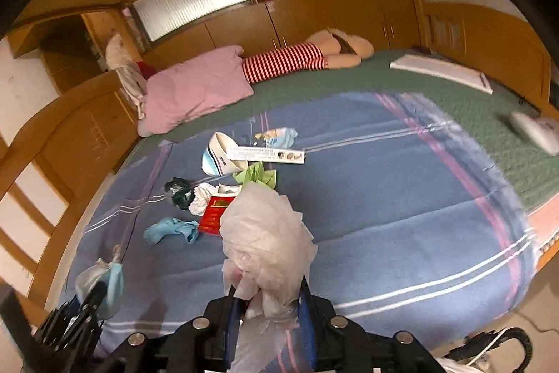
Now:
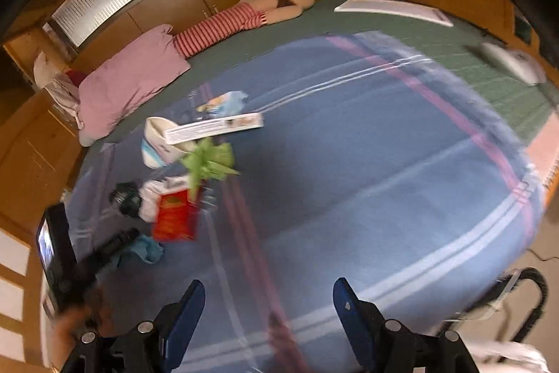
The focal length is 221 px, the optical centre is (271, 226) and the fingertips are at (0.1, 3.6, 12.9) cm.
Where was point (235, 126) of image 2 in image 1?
[284, 158]
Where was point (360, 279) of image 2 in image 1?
[351, 293]
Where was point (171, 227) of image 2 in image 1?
[213, 223]
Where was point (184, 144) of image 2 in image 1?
[240, 162]
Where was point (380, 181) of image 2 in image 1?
[387, 223]
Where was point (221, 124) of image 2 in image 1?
[272, 154]
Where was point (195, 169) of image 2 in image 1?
[244, 183]
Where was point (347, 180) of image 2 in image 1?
[361, 218]
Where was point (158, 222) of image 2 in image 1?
[203, 216]
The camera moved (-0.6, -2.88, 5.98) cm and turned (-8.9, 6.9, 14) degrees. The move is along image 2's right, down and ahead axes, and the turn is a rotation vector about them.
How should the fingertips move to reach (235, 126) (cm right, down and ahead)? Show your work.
Match in image 1: (284, 158)
Lens distortion: small
Without the rotation = (284, 158) rotated by (8.9, -6.9, -14) degrees = (235, 120)
Shift in y = 120 - 126 = -6 px, too small to triangulate
Estimated depth ~ 27.4 cm
Right of the camera ~ -4.8 cm
Down from the camera ~ -13.5 cm
From the fingertips = (right, down, depth) - fingertips = (-4.8, -13.5, 27.4) - (0.1, 3.6, 12.9) = (-4.9, -17.1, 14.5) cm
Is that point where the fingertips would close? no
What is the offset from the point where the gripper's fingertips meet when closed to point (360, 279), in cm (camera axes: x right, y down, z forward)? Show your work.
Match in image 1: (351, 293)
Lens distortion: small
Without the rotation = (351, 293) rotated by (8.9, -6.9, -14) degrees = (329, 239)
Shift in y = 239 - 279 = -40 px
Pixels from centre = 239 - 226 = 13 px
Depth = (focal length * move down - pixels from centre * move ahead) / shift = (221 * (-2.88) - 13 * 5.98) / (-40) = (-636.48 - 77.74) / (-40) = -714.22 / (-40) = 17.9 cm
Right of the camera ~ 7.9 cm
Down from the camera ~ 4.7 cm
From the fingertips = (right, down, depth) - fingertips = (7.9, 4.7, 17.9) - (0.1, 3.6, 12.9) = (7.8, 1.1, 5.0) cm
Is that point where the fingertips would close? no
